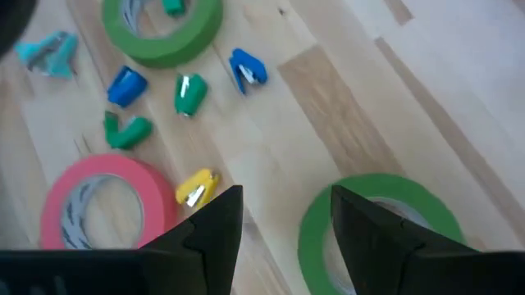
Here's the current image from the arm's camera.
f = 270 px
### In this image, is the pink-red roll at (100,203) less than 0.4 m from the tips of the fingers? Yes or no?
Yes.

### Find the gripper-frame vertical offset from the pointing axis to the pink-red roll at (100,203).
Down: 0.082 m.

